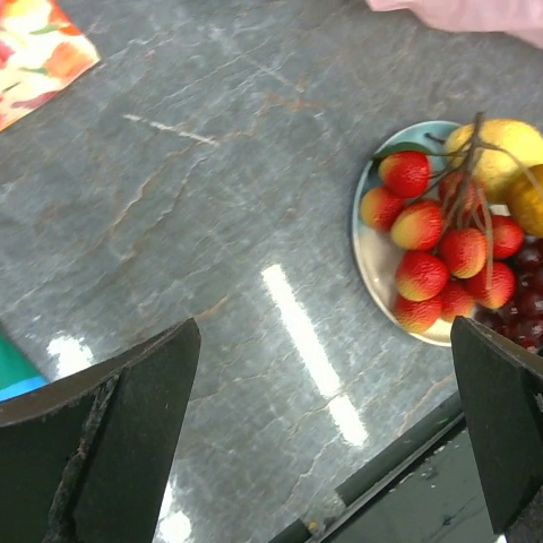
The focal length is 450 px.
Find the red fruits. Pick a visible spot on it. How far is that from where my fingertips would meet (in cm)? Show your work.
Where the fingertips would meet: pixel (323, 328), depth ≈ 14.9 cm
Red fruits: pixel (447, 248), depth ≈ 33.9 cm
Forward = object depth - fingertip depth = 33.9 - 14.9 = 19.0 cm
Right of the fingertips ≈ 9.2 cm
Down from the fingertips ≈ -3.8 cm
Distance = sqrt(forward^2 + right^2 + down^2) = sqrt(19.0^2 + 9.2^2 + (-3.8)^2) = 21.4 cm
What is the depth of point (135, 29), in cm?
31.9
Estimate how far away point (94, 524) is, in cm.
8.4
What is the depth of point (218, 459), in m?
0.328
